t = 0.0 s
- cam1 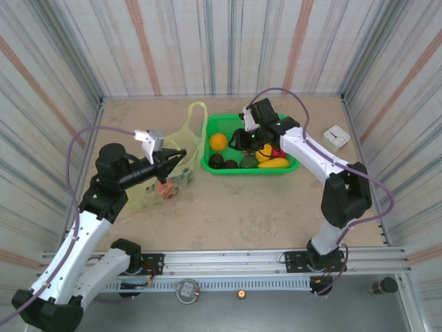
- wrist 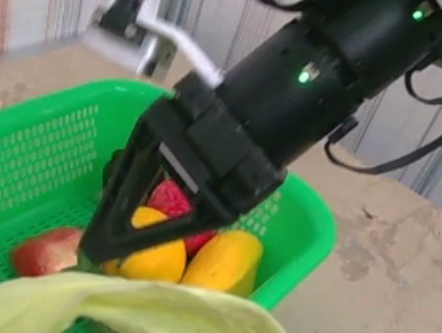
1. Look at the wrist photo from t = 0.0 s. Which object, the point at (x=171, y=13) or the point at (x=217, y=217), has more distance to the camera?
point at (x=171, y=13)
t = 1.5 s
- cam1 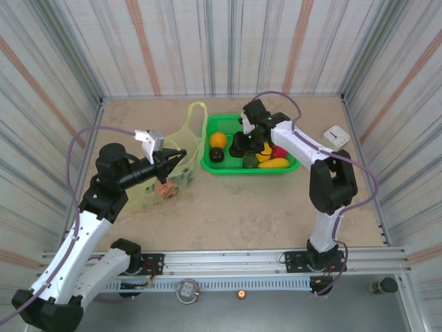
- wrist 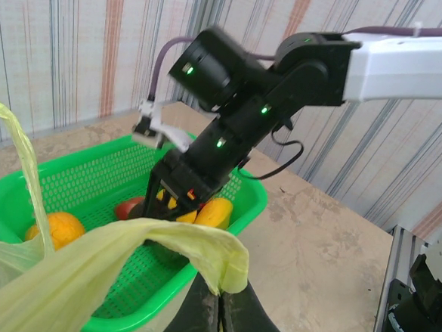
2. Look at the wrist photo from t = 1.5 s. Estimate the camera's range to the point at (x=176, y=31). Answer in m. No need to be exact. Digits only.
0.82
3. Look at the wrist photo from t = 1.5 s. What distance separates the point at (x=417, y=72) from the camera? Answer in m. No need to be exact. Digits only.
0.23
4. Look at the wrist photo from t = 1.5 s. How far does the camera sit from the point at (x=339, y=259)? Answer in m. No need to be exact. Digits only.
0.59
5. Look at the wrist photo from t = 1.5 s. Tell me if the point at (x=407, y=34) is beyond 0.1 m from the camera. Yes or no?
yes
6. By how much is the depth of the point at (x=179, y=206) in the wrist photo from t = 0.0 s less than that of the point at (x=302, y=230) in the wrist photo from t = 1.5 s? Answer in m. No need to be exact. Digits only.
0.09
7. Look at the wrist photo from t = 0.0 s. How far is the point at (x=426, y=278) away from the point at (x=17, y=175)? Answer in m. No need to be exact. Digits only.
0.42
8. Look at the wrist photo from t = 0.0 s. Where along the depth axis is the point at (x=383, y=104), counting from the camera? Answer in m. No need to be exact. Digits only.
0.84
